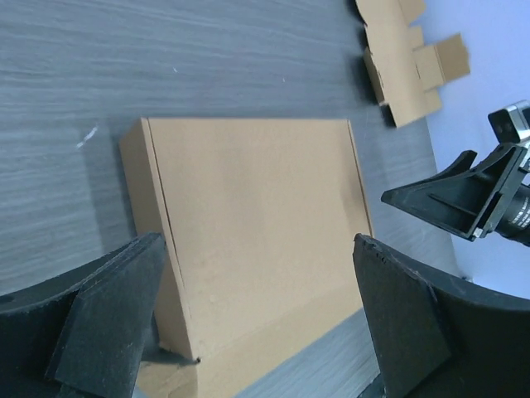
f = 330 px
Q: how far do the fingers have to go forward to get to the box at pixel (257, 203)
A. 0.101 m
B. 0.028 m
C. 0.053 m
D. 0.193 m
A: A
